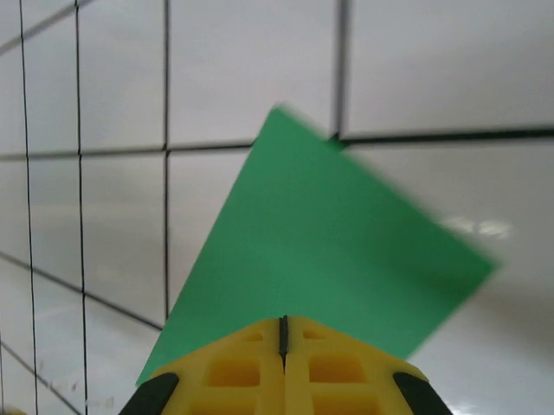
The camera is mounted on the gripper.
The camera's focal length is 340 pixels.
1. How far apart, point to point, are point (x=97, y=329) and the sheet seen at (x=329, y=243)?
about 7.7 inches
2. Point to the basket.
not in the image
